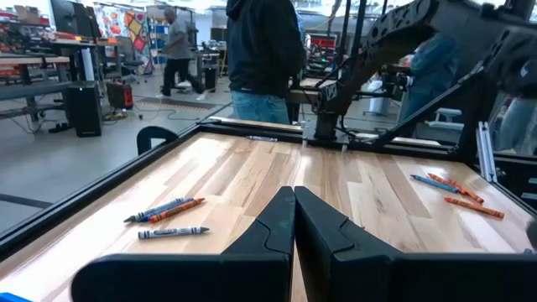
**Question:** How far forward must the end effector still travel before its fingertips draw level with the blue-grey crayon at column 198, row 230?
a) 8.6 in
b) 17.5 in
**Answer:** a

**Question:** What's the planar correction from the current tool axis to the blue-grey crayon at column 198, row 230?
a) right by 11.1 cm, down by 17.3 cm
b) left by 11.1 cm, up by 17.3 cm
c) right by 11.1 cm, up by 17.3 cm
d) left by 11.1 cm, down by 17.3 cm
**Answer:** d

